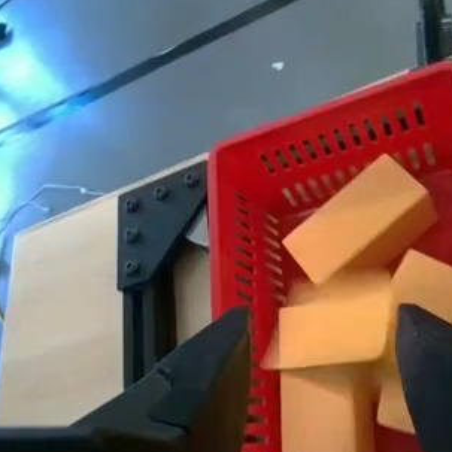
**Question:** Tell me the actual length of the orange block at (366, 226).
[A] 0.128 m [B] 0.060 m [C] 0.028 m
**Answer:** B

